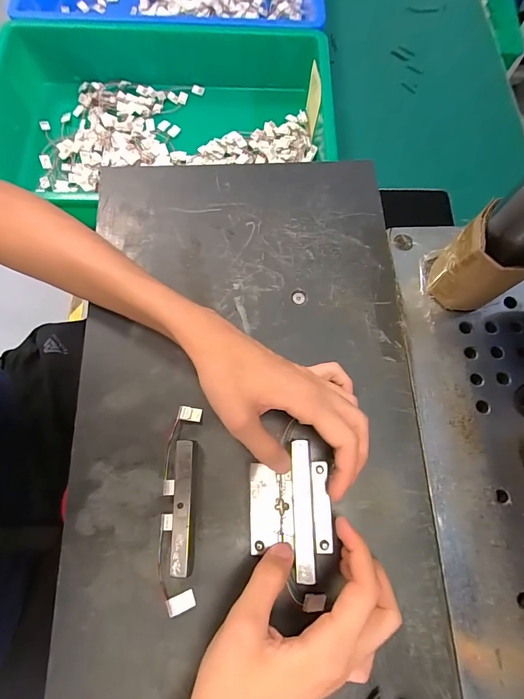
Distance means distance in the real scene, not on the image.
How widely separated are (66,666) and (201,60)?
695mm

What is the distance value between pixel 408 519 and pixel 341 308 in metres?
0.189

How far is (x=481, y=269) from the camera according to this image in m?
0.277

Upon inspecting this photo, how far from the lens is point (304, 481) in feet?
0.897

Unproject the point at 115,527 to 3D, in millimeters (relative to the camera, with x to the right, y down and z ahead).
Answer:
(-118, 143, 288)

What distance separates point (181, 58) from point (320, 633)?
671 millimetres

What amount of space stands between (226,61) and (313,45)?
12.3cm

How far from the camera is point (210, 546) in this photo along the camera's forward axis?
28.4 cm

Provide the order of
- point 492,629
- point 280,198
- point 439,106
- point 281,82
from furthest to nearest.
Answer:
point 439,106 > point 281,82 > point 280,198 > point 492,629

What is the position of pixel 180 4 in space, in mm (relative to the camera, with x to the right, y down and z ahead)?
(-120, -511, 533)

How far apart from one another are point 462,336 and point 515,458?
113 millimetres

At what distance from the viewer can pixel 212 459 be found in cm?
30.4

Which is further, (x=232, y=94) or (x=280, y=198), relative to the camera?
(x=232, y=94)

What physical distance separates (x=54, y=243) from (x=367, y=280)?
11.00 inches

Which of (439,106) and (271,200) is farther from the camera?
(439,106)

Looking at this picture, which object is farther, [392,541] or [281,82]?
[281,82]

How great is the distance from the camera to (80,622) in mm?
271

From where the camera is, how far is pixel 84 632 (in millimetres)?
269

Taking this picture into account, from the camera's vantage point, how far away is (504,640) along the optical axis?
26.9cm

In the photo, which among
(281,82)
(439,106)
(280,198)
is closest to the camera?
(280,198)

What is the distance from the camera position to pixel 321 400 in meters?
0.251

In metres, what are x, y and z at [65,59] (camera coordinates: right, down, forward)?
(-0.286, -0.423, 0.524)

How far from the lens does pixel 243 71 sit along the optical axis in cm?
52.3
